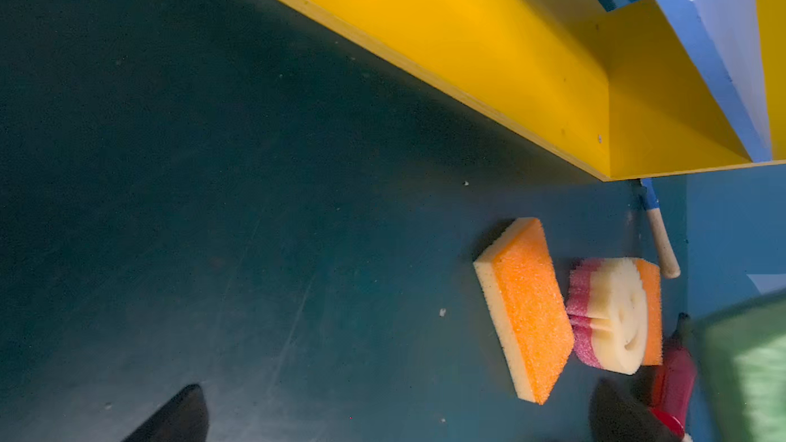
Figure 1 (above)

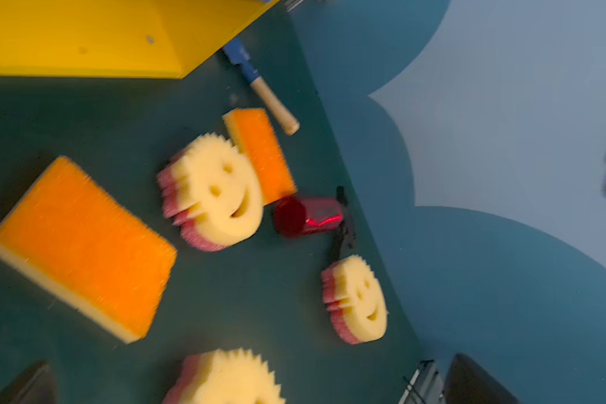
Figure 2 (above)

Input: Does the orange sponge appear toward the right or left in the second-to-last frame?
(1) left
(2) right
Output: 2
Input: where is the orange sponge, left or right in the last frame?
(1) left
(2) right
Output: 1
